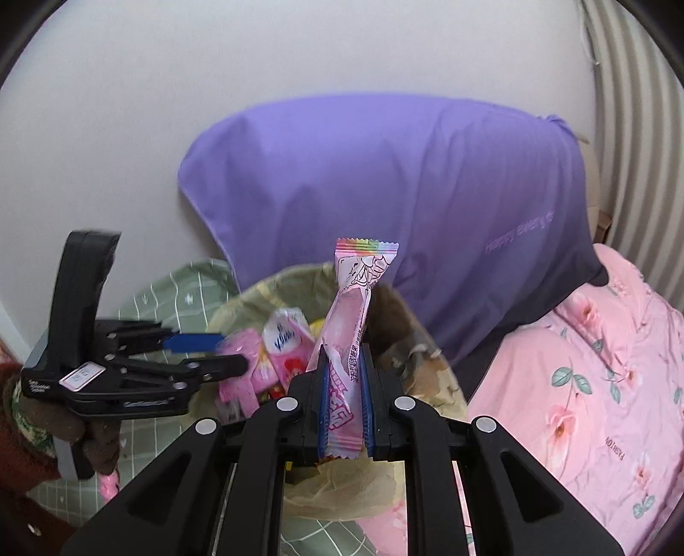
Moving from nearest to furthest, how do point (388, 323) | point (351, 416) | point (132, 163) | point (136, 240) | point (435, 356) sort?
point (351, 416) < point (435, 356) < point (388, 323) < point (132, 163) < point (136, 240)

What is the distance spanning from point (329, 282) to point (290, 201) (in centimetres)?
11.4

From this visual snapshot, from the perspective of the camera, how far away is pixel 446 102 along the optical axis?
1.217 ft

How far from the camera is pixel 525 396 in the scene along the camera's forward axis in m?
0.380

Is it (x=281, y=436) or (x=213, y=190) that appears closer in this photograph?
(x=281, y=436)

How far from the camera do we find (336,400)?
0.107 metres

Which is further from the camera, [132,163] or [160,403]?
[132,163]

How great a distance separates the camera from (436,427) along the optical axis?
0.217 feet

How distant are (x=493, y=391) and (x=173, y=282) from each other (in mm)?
599

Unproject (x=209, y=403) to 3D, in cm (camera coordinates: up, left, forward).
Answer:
(-10.6, 12.2, 20.4)

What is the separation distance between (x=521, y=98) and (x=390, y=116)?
22.41 inches

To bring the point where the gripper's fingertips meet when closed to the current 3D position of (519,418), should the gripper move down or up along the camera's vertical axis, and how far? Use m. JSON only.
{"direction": "down", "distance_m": 0.196}

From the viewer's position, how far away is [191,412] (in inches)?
7.55

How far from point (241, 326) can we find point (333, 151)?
0.759 ft

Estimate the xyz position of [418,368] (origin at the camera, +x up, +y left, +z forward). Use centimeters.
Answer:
(-4.9, -4.7, 15.3)

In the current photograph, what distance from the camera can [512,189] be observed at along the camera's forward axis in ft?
1.366

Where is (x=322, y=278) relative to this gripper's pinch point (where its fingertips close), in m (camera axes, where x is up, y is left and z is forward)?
(0.045, 0.020, 0.128)

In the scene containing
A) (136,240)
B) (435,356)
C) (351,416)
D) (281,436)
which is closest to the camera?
(281,436)

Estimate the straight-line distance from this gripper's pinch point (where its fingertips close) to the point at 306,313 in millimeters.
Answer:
161

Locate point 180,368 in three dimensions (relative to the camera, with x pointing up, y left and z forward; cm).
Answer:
(-5.1, 10.4, 14.1)

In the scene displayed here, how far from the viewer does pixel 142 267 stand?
362mm

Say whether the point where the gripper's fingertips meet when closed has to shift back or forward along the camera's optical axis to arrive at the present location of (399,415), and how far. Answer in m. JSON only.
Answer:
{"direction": "back", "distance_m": 0.056}

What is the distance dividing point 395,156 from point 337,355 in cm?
28.9

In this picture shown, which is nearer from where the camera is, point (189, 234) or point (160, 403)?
point (160, 403)

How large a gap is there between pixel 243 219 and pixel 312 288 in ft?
0.462

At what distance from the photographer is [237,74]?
27.2 centimetres

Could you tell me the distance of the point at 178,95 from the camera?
251 millimetres
